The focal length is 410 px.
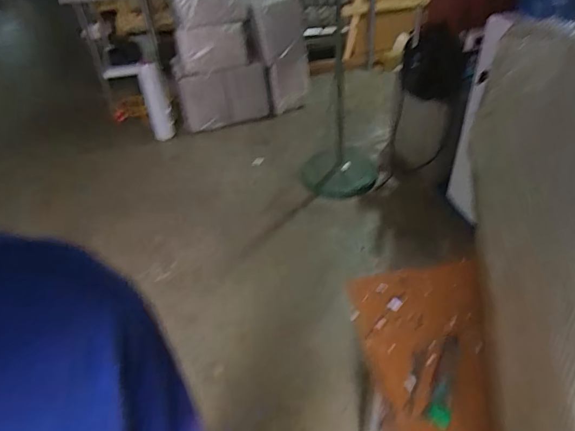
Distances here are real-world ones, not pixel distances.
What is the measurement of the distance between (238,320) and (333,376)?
471mm

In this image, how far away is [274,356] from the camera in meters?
1.565

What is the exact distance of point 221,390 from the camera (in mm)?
1504

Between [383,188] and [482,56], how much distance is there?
82.5 cm

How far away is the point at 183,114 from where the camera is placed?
277.9 centimetres

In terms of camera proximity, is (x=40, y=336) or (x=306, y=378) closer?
(x=40, y=336)

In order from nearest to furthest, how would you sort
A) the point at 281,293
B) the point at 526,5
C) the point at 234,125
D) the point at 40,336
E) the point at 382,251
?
the point at 40,336
the point at 526,5
the point at 281,293
the point at 382,251
the point at 234,125

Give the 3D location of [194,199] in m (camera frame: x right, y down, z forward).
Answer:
(-0.524, -0.101, 2.398)

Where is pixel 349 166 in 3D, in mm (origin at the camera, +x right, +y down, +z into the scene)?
(350, -280, 2270)

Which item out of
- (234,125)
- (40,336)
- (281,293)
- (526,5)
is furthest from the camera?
(234,125)

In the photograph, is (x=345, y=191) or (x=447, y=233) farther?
(x=345, y=191)

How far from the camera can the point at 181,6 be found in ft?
6.813

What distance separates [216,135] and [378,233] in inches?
52.03

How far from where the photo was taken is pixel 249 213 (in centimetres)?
225.5

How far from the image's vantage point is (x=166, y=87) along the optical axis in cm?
270.9

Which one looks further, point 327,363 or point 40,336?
point 327,363

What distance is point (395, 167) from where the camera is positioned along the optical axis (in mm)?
2269

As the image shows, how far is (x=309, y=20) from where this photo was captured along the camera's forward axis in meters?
2.667

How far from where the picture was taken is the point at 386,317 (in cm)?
78.2

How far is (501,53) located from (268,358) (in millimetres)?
1255

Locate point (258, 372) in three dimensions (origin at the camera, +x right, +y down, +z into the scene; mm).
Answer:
(-97, 551, 1532)

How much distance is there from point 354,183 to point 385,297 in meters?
1.491

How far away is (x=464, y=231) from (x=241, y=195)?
1199 mm
